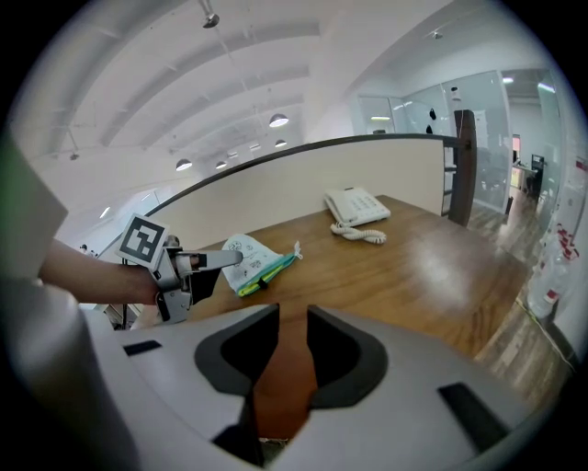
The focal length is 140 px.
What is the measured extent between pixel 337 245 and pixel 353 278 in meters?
0.118

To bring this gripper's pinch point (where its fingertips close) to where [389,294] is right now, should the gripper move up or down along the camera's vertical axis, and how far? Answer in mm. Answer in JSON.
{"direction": "down", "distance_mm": 38}

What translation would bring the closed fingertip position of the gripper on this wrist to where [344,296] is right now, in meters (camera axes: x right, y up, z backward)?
(0.085, -0.045, -0.103)

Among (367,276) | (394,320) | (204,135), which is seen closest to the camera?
(394,320)

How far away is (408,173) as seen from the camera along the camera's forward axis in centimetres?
54.7

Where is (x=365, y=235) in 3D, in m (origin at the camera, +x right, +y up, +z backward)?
(0.165, 0.001, -0.312)

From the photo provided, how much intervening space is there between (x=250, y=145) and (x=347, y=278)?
5.302 m

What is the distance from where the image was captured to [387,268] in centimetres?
23.0

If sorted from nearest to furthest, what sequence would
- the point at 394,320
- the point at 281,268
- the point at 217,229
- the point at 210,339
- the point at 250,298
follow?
1. the point at 210,339
2. the point at 394,320
3. the point at 250,298
4. the point at 281,268
5. the point at 217,229

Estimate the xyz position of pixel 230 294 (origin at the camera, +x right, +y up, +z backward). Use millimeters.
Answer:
(-149, -131, -281)

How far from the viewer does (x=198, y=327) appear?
0.050 metres

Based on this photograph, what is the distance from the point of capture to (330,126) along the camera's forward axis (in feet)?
10.067

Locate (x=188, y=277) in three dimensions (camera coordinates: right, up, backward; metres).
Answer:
(-0.171, -0.065, -0.184)

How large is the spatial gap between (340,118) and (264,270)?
3.969 meters

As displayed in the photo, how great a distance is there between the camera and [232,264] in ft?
0.741

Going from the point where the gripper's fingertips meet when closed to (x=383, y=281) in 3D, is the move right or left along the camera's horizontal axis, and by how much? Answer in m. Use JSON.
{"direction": "right", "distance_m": 0.157}

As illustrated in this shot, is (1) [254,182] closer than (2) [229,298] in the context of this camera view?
No

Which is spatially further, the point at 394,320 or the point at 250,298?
the point at 250,298

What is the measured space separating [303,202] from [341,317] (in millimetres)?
526

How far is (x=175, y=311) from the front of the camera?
0.478 ft

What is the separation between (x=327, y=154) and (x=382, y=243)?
405mm

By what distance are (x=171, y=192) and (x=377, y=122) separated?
273.08 inches

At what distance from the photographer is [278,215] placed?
583mm

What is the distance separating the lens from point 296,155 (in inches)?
19.22

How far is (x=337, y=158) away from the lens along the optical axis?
1.657ft

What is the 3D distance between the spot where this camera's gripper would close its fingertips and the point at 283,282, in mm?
176

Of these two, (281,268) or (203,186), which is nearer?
(281,268)
